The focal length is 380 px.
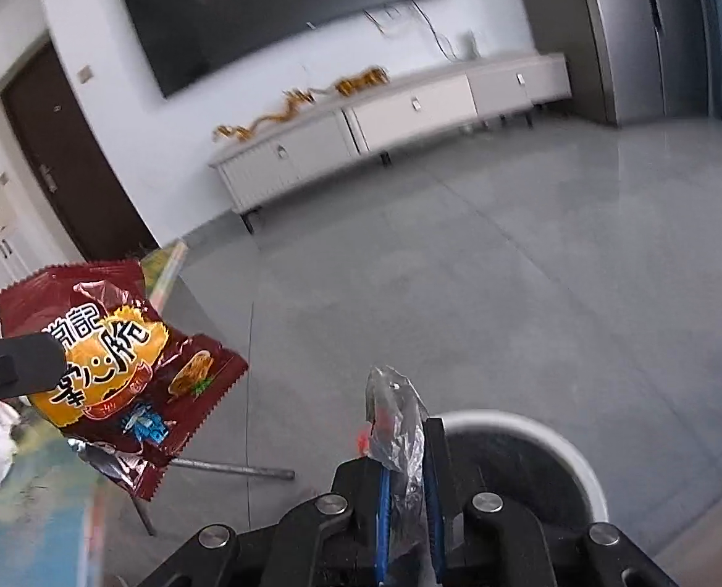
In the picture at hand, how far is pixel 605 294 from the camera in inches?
28.99

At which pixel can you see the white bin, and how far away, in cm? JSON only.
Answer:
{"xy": [559, 460], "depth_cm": 28.5}

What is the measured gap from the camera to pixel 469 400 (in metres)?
0.67

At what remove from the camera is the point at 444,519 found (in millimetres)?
71

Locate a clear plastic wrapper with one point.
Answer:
(401,442)

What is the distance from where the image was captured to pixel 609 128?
1.48 meters

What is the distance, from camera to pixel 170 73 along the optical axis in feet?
4.86

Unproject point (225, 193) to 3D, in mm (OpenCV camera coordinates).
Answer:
(-744, -553, 1945)

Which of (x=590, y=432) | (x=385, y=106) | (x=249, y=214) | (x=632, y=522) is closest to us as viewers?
(x=632, y=522)

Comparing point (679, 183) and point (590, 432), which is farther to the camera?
point (679, 183)

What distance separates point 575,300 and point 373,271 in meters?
0.58

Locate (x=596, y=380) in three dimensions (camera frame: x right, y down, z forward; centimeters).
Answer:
(43.2, 15.2, 58.9)

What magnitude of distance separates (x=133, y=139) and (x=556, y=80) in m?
2.23

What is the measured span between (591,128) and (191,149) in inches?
80.62

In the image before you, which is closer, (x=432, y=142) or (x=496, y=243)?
(x=496, y=243)

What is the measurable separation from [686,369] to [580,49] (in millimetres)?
1695

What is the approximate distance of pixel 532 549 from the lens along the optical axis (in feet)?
0.18

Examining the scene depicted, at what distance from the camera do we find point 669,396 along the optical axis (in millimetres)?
496

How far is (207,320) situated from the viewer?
1295 millimetres
